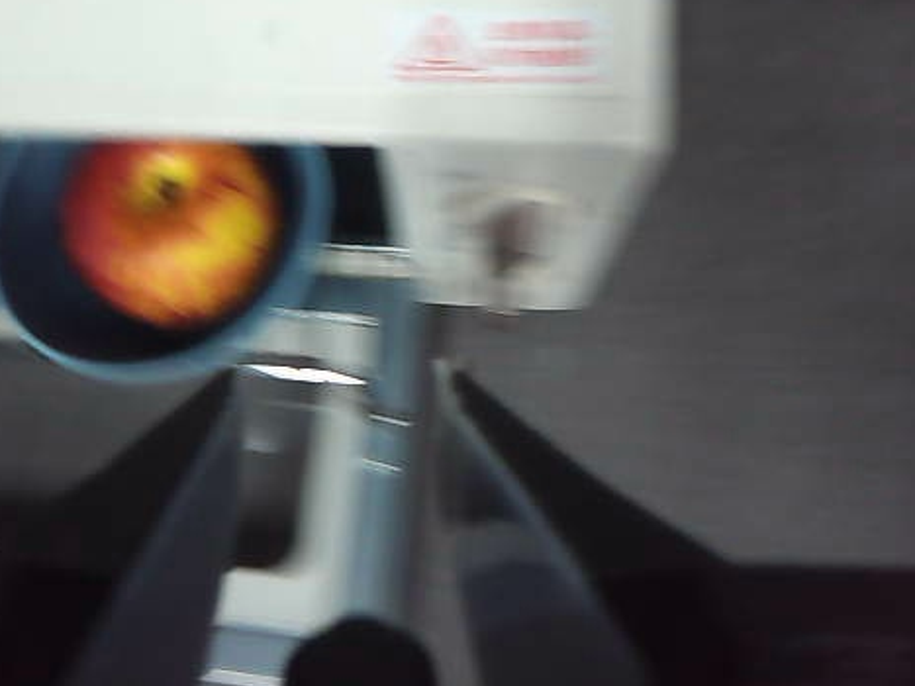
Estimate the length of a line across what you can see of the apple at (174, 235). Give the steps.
Actual size: about 7.2 cm
Edges: (63, 235), (277, 235)
Apparent size = 277 - 63 = 214 px
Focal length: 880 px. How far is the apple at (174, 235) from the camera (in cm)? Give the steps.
Depth = focal length * actual size / apparent size = 880 * 7.2 / 214 = 29.6 cm
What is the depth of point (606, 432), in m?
0.390
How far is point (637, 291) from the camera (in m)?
0.409
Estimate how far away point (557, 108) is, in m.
0.221
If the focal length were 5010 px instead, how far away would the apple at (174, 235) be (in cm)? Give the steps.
Depth = focal length * actual size / apparent size = 5010 * 7.2 / 214 = 168.6 cm
